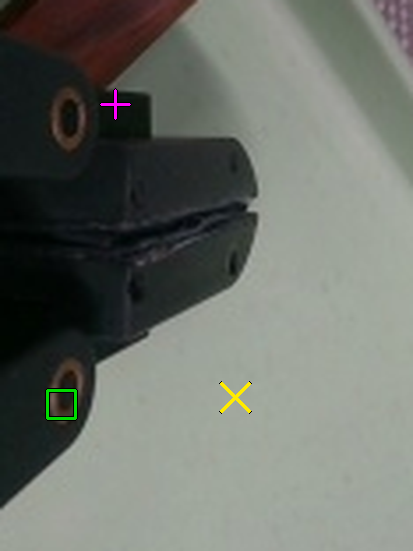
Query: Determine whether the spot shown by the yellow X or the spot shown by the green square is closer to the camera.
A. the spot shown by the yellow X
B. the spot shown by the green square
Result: B
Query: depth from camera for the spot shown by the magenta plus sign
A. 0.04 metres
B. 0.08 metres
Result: B
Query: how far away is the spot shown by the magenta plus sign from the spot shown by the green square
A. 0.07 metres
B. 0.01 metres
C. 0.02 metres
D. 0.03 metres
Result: D
